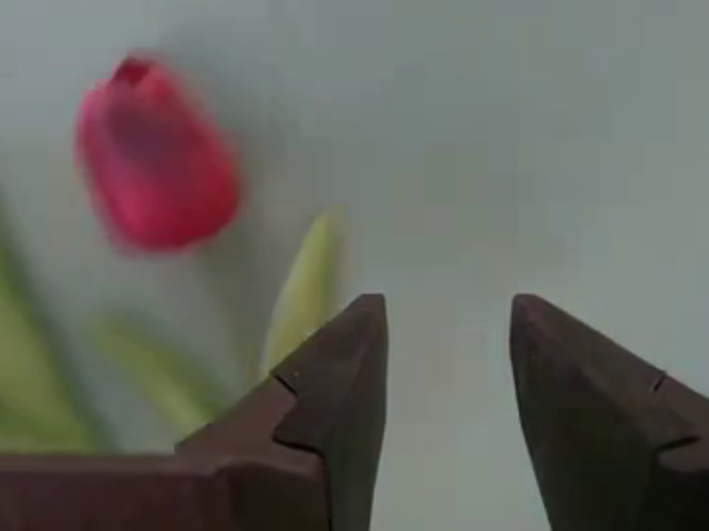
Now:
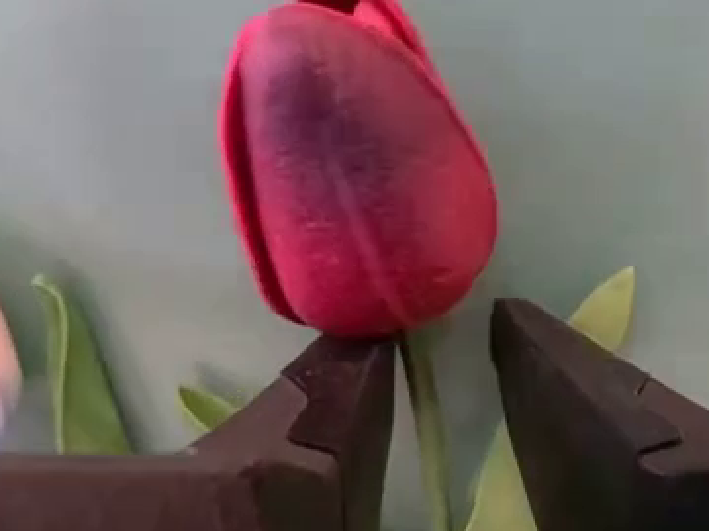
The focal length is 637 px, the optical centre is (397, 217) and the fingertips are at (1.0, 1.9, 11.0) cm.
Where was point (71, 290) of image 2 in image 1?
out of view
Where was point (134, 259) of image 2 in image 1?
[6, 136]
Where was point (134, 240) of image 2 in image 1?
[5, 123]
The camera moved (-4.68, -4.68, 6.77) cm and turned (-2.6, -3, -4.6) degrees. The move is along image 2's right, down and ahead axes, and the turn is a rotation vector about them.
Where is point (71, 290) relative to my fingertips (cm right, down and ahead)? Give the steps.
Same point in image 1: out of view, so can't triangulate
Depth ≈ 10.9 cm
Right of the camera = (x - centre x) * depth / focal length = (71 - 397) * 10.9 / 637 = -5.6 cm
Down from the camera = (y - centre y) * depth / focal length = (290 - 217) * 10.9 / 637 = 1.2 cm
From the fingertips = (right, down, depth) - fingertips = (-5.6, 1.2, 10.9) - (1.0, 1.9, 11.0) = (-6.6, -0.7, -0.1) cm
Between the fingers? no
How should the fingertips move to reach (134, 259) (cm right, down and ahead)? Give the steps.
Same point in image 1: (6, 136)
Lens distortion: small
Corrected for the turn = (6, 136) rotated by (2.6, 3, 4.6) degrees = (56, 80)
Parallax in y = 80 - 259 = -179 px
Pixels from centre = 80 - 217 = -137 px
Depth = (focal length * move down - pixels from centre * move ahead) / parallax = (637 * (-4.68) - (-137) * 6.77) / (-179) = (-2981.16 - (-927.49)) / (-179) = -2053.67 / (-179) = 11.5 cm
Right of the camera = (x - centre x) * depth / focal length = (134 - 397) * 11.5 / 637 = -4.7 cm
Down from the camera = (y - centre y) * depth / focal length = (259 - 217) * 11.5 / 637 = 0.8 cm
From the fingertips = (right, down, depth) - fingertips = (-4.7, 0.8, 11.5) - (1.0, 1.9, 11.0) = (-5.7, -1.1, 0.5) cm
Between the fingers? no
